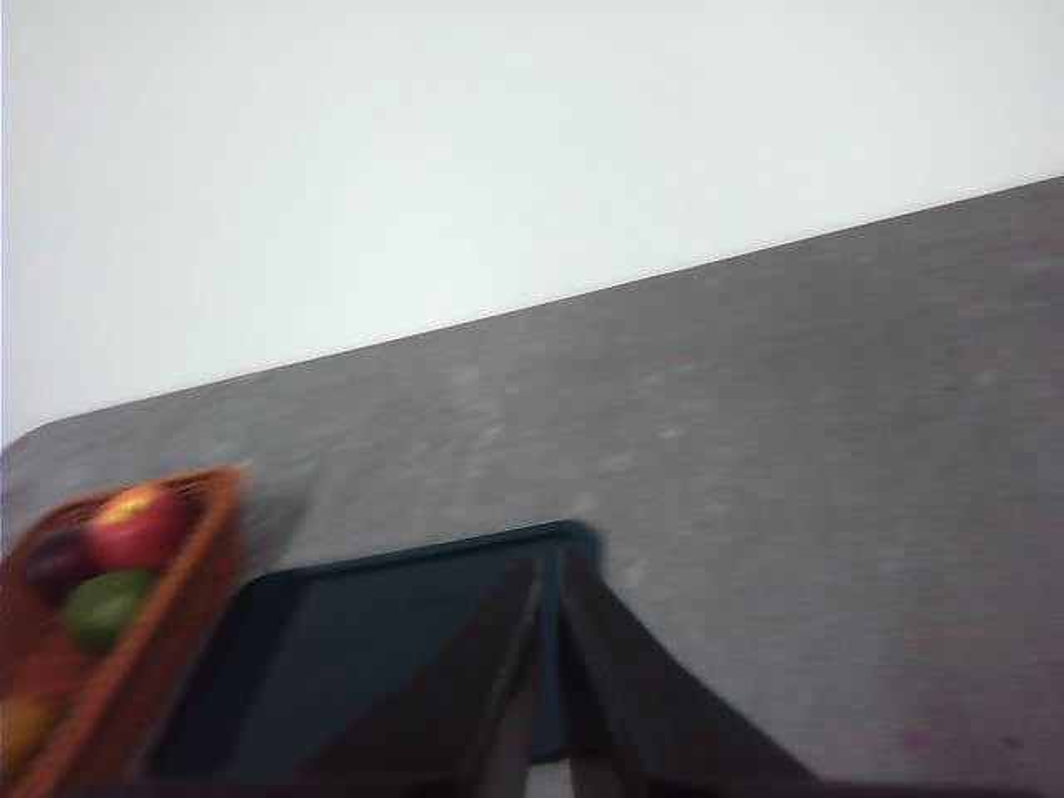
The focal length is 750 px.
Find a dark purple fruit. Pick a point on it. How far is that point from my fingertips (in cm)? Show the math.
Where the fingertips would meet: at (551, 577), depth ~ 12.3 cm
Dark purple fruit: at (57, 564), depth ~ 53.0 cm
Ahead = object depth - fingertip depth = 53.0 - 12.3 = 40.7 cm
Right of the fingertips ~ -34.4 cm
Down from the fingertips ~ 8.8 cm
Straight-line distance = sqrt(ahead**2 + right**2 + down**2) = sqrt(40.7**2 + (-34.4)**2 + 8.8**2) = 54.0 cm
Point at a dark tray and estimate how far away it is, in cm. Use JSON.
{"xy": [311, 644], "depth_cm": 47.4}
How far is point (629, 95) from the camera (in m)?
0.678
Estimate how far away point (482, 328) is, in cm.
79.9
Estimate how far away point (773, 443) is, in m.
0.506
